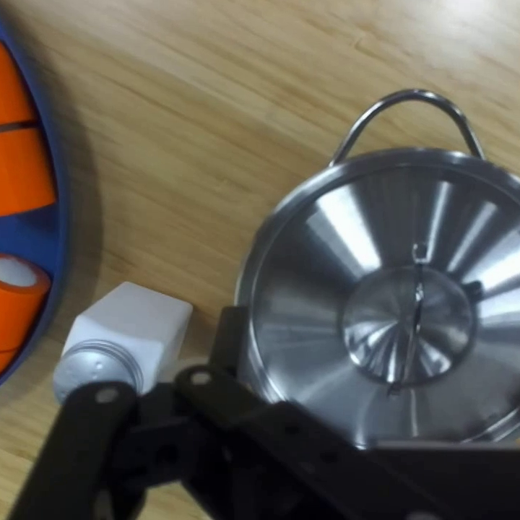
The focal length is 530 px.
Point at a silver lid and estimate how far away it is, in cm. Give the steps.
Pixel: (96, 362)
Opposite edges: (53, 373), (137, 363)
Size in pixels = √((137 - 53)² + (373 - 363)²) = 85 px
Actual size ≈ 2.9 cm
Distance = focal length · actual size / size in pixels = 530 · 2.9 / 85 = 18.1 cm
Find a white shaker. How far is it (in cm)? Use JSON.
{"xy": [125, 338], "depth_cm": 19.2}
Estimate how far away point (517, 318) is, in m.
0.18
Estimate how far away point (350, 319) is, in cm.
18.3
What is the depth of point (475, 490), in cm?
8.6
